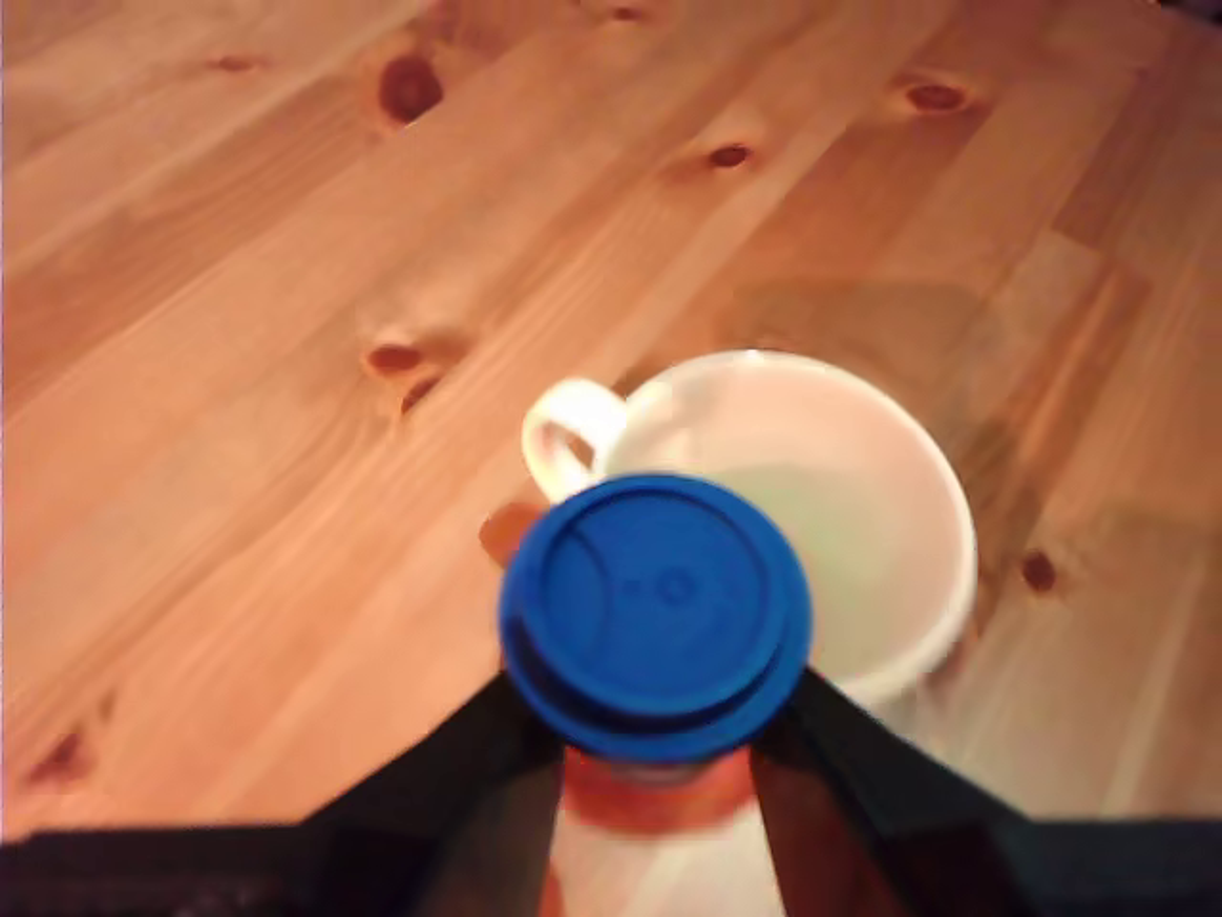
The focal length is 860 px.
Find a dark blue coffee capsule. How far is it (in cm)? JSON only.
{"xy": [655, 608], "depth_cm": 9.1}
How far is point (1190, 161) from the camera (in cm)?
38.3
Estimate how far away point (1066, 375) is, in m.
0.31
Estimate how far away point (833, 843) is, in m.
0.08
